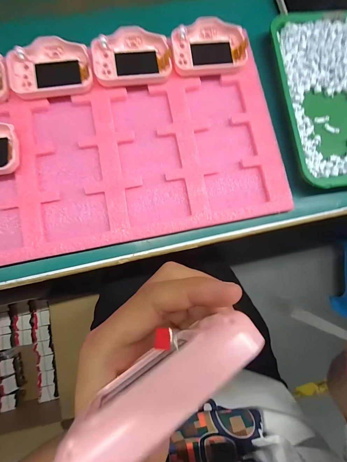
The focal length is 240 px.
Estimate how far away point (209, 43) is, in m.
0.27
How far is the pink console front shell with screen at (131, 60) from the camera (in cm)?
26.7
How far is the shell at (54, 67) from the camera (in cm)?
25.8
